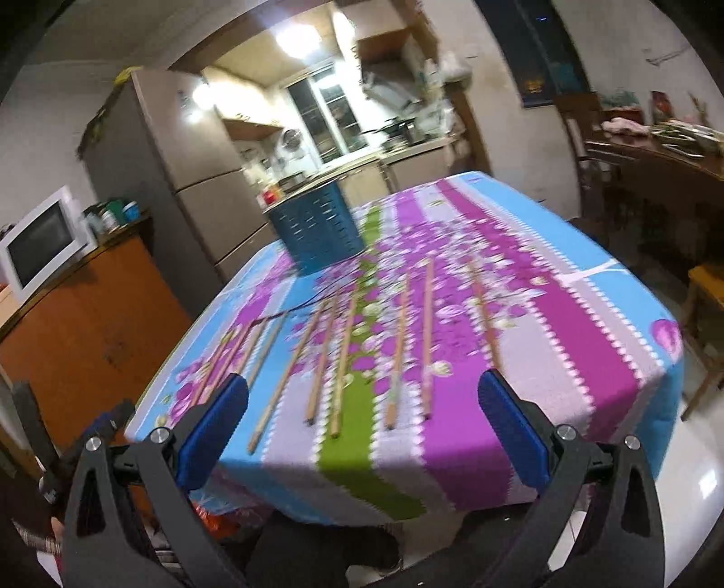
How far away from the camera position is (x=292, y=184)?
9.727 ft

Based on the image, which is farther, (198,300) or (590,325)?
(198,300)

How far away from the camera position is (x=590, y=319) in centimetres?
18.3

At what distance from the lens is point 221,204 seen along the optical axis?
1106 mm

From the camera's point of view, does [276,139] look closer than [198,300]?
No

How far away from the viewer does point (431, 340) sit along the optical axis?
25.4 cm

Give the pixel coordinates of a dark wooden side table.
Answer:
(669, 162)

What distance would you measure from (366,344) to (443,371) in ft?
0.313

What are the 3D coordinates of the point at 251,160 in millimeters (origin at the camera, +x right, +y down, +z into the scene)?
(-1287, -1597, 2735)

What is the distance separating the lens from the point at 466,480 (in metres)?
0.168

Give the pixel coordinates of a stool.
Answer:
(707,288)

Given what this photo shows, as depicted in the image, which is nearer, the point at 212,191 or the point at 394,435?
the point at 394,435

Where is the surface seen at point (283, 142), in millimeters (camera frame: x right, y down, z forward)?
(-1061, -2081, 3164)

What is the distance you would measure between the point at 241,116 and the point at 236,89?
18.91 inches

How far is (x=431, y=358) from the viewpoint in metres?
0.237

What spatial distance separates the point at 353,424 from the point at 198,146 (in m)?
1.359

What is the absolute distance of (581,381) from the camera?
14.8 centimetres

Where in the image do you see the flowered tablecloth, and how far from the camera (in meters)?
[588,317], 0.185 meters

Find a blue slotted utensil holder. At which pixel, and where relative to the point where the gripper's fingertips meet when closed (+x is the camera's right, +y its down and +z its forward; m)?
(319, 229), offset (-0.078, -0.158, 0.344)

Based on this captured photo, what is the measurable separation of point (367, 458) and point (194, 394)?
0.298 meters

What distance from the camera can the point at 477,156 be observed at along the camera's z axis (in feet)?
4.634

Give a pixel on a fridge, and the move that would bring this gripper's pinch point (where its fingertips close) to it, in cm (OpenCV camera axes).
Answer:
[181, 181], offset (-73.9, -51.3, 74.4)
